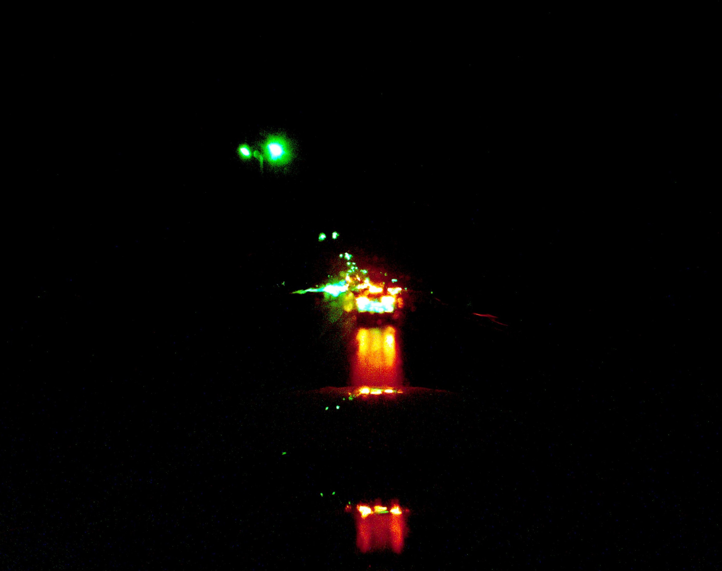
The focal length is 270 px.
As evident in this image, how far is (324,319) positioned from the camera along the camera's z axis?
1241cm

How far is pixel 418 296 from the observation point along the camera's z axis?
3095cm

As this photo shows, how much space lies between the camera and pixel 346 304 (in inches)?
3035

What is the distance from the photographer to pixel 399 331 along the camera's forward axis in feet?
29.7

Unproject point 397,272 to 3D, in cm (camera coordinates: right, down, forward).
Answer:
(857, -298, 7390)

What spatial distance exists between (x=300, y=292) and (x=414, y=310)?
13.6m

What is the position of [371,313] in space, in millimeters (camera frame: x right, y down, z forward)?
(239, 1250, 11575)

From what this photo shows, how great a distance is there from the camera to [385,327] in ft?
37.7

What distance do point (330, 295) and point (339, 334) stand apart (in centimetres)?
3246

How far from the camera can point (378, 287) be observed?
11.9 meters

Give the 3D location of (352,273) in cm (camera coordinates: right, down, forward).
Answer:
(-396, -295, 7738)

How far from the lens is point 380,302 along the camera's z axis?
1159 cm

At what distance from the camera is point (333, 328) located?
9.68 meters

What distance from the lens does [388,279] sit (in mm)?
74084
